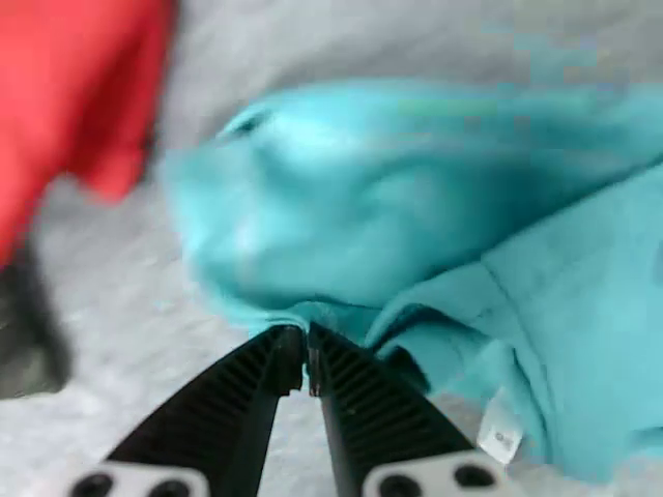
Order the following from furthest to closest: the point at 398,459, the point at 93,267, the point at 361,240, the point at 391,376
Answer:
the point at 93,267 → the point at 361,240 → the point at 391,376 → the point at 398,459

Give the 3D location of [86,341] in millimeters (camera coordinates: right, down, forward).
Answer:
(-85, 35, 173)

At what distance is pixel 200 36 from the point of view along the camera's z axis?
10.4 cm

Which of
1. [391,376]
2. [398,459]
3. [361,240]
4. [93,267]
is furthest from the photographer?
[93,267]

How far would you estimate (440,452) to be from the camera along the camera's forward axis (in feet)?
0.263

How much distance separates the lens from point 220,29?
102 millimetres

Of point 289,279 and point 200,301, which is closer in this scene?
point 289,279

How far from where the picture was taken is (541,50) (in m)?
0.103

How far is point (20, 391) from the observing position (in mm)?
168

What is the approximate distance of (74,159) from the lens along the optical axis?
4.72 inches

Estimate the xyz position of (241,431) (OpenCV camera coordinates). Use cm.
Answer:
(-1.4, 3.4, 8.7)

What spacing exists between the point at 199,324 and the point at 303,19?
0.107 metres

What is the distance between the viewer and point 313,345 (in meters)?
0.120

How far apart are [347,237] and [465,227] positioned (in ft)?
0.101

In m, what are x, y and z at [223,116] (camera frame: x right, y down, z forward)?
(-0.024, -0.032, 0.115)

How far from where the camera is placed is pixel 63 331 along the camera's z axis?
0.556ft

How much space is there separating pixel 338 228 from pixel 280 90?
38 millimetres

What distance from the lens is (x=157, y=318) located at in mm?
164

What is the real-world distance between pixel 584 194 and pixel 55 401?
0.210m

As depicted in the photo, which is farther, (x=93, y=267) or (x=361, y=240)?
(x=93, y=267)

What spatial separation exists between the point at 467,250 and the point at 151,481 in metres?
0.091

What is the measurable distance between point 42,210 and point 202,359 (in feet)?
0.249

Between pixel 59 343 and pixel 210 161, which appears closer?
pixel 210 161
